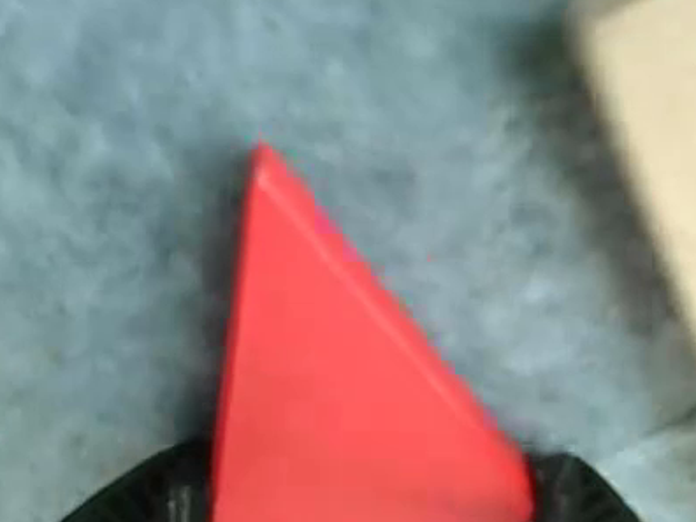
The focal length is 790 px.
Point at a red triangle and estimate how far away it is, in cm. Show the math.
Pixel: (361, 468)
Edges: (218, 410), (514, 449)
Apparent span = sqrt((514 - 218)**2 + (449 - 410)**2) = 299 px
Physical span ~ 4.0 cm
Distance from the camera = focal length * physical span / apparent span = 790 * 4.0 / 299 = 10.6 cm
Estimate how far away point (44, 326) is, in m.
0.103
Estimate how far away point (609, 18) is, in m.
0.068
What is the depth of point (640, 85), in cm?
7.2
